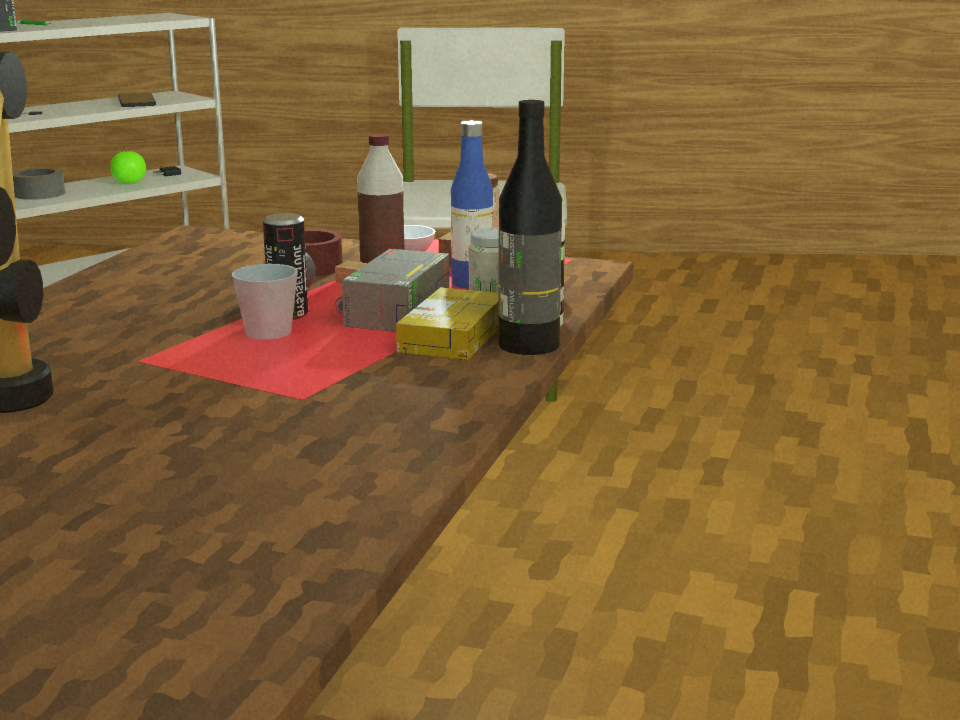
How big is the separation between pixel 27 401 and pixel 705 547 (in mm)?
1424

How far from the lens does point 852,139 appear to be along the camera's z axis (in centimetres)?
428.6

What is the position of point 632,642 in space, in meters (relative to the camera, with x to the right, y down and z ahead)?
(0.253, 0.468, 2.136)

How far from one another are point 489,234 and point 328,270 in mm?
299

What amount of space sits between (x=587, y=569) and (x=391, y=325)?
2.917 ft

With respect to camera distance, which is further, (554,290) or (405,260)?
(405,260)

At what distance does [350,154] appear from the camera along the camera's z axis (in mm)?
4390

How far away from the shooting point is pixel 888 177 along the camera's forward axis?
4323mm

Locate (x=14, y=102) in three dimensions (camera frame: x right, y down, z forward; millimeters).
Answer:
(-486, -269, 1344)

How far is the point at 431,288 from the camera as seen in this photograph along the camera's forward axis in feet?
5.645

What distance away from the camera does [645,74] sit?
13.938ft

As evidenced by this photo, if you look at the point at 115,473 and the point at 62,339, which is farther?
the point at 62,339

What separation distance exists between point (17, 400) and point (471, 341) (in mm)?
521

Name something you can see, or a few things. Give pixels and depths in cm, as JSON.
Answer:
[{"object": "bottle", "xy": [469, 200], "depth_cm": 179.1}, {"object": "box", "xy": [449, 324], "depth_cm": 156.1}]

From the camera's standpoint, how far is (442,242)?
1.933m

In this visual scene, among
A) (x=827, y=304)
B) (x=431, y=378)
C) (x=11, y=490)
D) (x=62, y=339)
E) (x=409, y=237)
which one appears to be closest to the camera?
(x=11, y=490)

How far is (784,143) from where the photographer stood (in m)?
4.302

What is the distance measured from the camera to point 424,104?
10.846 ft
